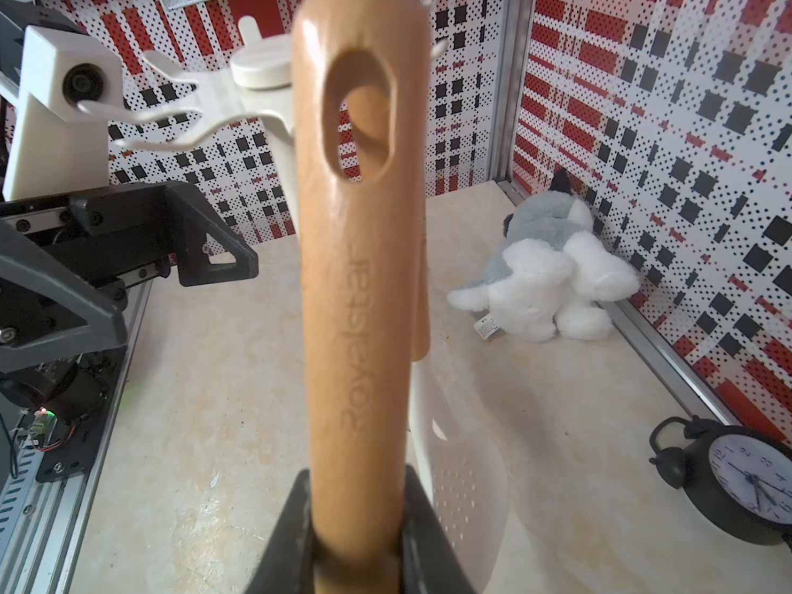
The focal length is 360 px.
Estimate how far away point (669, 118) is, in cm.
40.4
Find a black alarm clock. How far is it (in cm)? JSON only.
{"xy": [752, 487], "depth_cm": 32.5}
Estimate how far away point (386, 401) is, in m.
0.061
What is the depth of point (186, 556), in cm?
39.4
